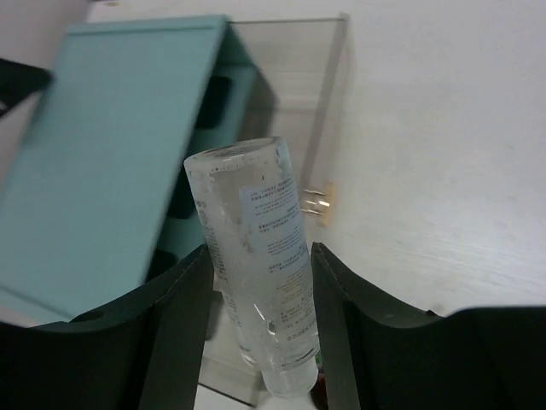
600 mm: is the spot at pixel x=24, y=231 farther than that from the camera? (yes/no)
no
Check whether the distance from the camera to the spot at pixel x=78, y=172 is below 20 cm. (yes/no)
no
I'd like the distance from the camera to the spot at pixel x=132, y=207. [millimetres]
About 305 mm.
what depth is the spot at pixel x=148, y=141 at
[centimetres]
31.9 cm from the camera.
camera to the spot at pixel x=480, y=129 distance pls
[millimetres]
372 mm from the camera.
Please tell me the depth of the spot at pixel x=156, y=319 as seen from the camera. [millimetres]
It's 76 mm away.
